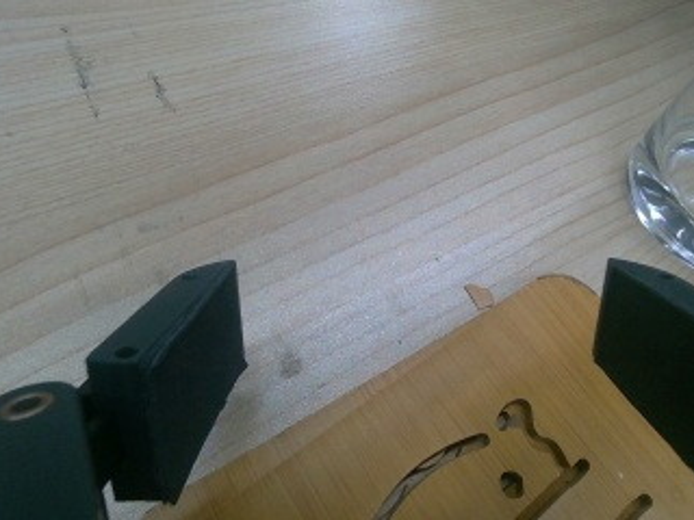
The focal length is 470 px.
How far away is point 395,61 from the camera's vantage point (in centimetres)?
17.7

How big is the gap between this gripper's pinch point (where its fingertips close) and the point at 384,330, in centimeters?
2.3

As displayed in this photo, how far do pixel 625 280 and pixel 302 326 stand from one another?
0.08m

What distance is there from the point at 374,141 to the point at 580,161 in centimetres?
7.6

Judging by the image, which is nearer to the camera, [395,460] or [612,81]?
[395,460]

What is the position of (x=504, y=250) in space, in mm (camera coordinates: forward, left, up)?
(147, -50, 3)

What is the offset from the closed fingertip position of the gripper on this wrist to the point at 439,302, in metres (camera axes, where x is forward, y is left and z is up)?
(0.024, -0.011, -0.005)

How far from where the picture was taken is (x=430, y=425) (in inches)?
4.49

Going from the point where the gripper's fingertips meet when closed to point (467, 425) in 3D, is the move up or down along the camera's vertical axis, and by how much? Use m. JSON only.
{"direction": "down", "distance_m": 0.034}

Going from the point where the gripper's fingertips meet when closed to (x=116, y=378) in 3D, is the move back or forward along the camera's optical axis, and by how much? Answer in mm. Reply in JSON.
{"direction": "back", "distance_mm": 50}

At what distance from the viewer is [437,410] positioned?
11.6cm

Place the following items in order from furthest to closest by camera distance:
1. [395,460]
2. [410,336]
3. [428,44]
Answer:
[428,44]
[410,336]
[395,460]

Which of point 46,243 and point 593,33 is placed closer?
point 46,243

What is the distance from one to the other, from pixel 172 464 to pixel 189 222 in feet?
0.27

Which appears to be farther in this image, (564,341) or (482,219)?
(482,219)

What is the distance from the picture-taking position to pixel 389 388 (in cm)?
11.8

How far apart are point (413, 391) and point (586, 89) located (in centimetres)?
14.5

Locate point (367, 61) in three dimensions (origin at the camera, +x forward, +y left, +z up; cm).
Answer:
(17.5, -0.8, 7.4)

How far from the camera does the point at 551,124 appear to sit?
173mm

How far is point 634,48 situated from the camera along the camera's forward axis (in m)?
0.20

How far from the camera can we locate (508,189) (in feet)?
0.52

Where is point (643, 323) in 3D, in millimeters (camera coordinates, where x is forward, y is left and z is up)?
(81, -53, -11)

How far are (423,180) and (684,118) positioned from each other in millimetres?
95

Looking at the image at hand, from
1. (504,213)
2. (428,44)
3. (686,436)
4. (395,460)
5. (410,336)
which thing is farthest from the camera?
(428,44)

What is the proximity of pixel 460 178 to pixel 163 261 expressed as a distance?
0.10 meters

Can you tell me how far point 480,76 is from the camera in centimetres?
17.9

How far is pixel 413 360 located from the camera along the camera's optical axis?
124mm
